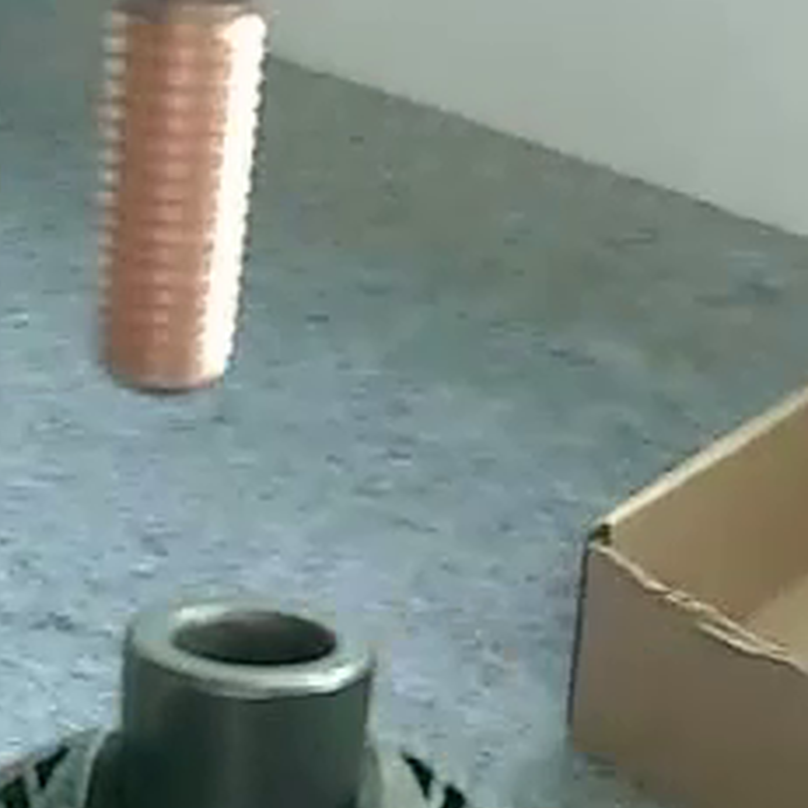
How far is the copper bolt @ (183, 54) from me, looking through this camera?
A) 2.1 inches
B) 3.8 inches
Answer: B) 3.8 inches
